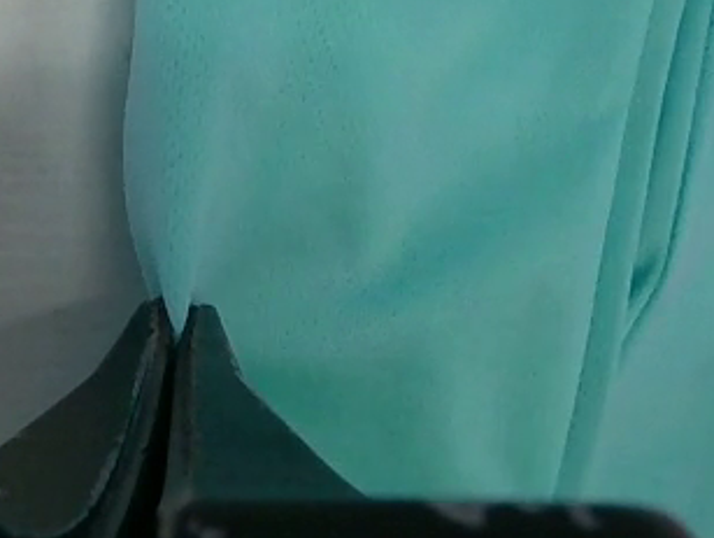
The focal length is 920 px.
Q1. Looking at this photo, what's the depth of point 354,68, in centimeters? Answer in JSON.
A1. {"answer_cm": 14.9}

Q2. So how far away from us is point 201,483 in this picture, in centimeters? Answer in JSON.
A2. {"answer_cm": 7.7}

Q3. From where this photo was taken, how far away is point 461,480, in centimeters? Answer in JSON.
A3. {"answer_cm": 18.1}

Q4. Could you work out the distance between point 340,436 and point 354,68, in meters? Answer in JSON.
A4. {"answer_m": 0.064}

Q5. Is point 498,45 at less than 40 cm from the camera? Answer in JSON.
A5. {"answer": true}

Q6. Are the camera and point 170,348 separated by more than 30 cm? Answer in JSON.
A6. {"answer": false}

